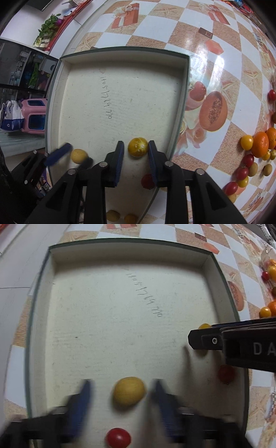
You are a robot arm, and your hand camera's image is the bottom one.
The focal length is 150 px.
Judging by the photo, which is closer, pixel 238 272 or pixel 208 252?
pixel 208 252

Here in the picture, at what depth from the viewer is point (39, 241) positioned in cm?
87.1

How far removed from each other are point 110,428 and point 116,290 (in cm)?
14.3

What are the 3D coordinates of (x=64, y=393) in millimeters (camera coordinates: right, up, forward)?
(-70, -55, 120)

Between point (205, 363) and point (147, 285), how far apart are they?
0.357 feet

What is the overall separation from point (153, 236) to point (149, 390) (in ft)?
0.74

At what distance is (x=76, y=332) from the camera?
13.7 centimetres

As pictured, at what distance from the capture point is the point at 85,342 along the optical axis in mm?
136

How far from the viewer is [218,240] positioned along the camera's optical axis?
227 millimetres

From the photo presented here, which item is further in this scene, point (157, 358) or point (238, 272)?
point (238, 272)

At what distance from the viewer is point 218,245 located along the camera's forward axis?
220mm

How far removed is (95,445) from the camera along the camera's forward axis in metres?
0.11

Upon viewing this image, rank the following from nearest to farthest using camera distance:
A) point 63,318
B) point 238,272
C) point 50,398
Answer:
point 50,398 → point 63,318 → point 238,272

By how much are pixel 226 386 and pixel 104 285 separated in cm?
18.3

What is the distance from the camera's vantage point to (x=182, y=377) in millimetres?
140

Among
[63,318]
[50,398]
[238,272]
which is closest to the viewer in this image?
[50,398]

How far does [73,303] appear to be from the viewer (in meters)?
0.14

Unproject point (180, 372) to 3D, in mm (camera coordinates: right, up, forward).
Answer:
(43, -36, 140)

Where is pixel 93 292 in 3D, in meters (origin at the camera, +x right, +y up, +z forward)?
(-0.048, 0.049, 0.151)

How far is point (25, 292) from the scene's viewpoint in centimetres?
74.9

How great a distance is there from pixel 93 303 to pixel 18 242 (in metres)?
1.59

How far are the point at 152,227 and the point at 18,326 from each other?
261 mm
